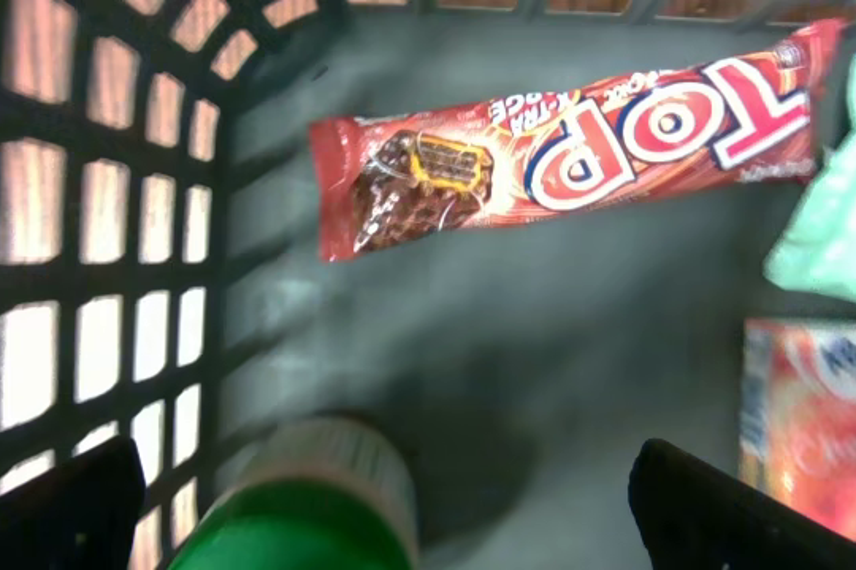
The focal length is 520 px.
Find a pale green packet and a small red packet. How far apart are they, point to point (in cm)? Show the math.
Pale green packet: pixel (828, 255), depth ~ 17.2 cm
Small red packet: pixel (517, 159), depth ~ 18.1 cm
Difference across the image ~ 10.9 cm
Depth difference = 18.1 - 17.2 = 0.9 cm
Distance = sqrt(difference across the image**2 + depth difference**2) = sqrt(10.9**2 + 0.9**2) = 10.9 cm
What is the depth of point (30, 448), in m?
0.11
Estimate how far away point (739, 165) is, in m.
0.17
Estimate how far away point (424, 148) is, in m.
0.18
